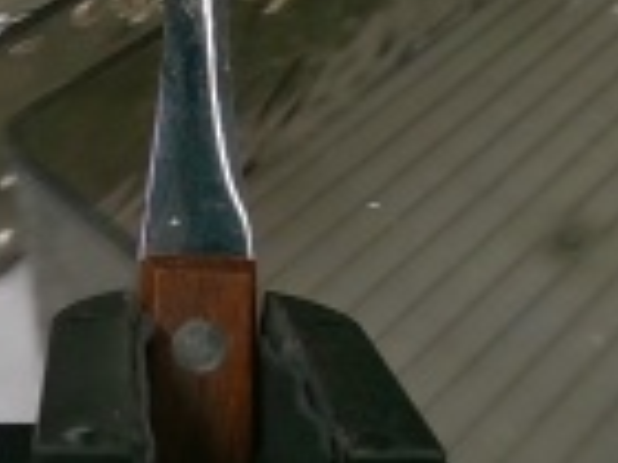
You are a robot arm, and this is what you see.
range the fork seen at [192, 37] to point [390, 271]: 6.9 inches
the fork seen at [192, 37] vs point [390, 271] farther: point [390, 271]
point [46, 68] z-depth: 8.2 inches
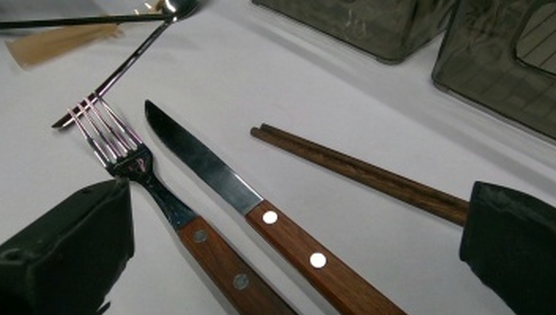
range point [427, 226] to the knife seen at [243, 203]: 3.1 inches
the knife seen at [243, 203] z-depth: 6.0 inches
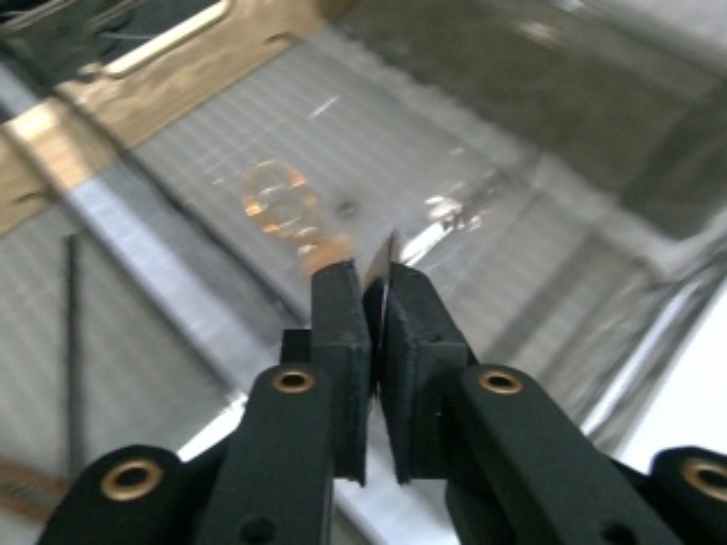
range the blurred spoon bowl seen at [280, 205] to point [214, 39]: 4.5 inches
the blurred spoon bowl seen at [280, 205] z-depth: 9.5 inches
